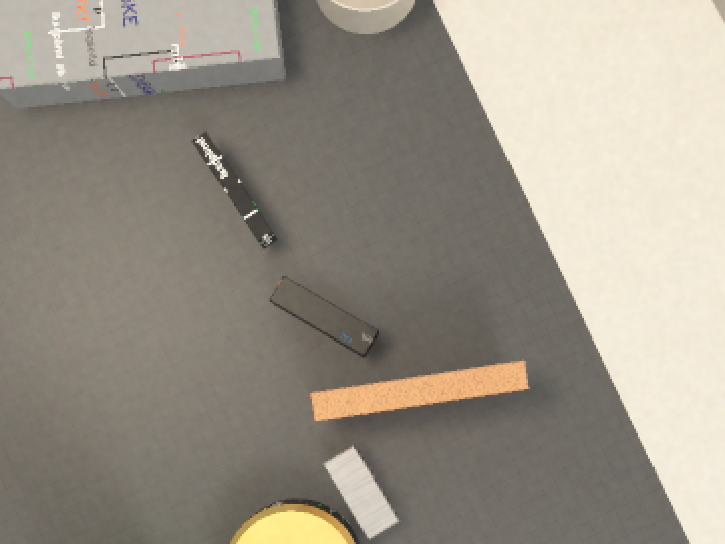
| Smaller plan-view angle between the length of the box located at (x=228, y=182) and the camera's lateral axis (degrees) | 57 deg |
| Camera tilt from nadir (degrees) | 9 deg |
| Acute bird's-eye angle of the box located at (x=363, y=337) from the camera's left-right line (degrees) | 30 deg |
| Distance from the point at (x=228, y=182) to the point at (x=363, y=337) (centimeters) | 12.8 cm |
